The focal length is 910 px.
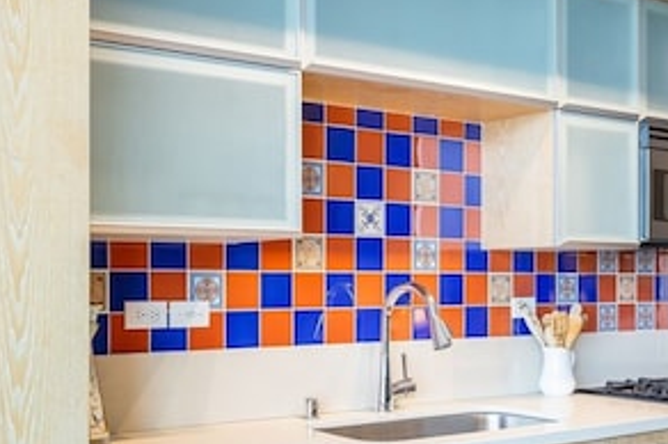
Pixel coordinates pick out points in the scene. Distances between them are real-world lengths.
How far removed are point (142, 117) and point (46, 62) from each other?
35cm

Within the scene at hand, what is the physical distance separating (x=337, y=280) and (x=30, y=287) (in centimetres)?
120

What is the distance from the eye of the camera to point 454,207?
10.1 ft

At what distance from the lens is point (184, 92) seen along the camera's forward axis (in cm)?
218

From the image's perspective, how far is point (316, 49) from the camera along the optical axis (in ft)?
7.73

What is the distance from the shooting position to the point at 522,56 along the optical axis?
276 centimetres

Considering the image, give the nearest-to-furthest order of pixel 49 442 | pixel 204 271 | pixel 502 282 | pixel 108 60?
pixel 49 442 → pixel 108 60 → pixel 204 271 → pixel 502 282

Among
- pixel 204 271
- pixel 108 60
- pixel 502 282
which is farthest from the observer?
pixel 502 282

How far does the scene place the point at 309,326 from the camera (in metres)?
2.73

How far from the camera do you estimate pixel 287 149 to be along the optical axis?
7.58 ft

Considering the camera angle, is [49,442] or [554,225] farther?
[554,225]

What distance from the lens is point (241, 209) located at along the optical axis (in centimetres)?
224

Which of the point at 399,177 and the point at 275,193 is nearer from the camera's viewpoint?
the point at 275,193

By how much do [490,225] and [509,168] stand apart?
21 centimetres

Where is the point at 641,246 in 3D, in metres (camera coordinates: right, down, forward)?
(1.06, 0.08, 3.09)

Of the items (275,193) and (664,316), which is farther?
(664,316)

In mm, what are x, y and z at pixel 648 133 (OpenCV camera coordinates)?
(1068, -297, 3055)

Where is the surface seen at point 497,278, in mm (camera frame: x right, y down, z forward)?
(577, 198, 3166)

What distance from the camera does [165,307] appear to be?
2.50 m

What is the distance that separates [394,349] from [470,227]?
1.72 feet

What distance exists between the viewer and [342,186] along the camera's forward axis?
2.83 m

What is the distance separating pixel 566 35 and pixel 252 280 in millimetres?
1241

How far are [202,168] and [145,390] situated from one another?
0.66 m
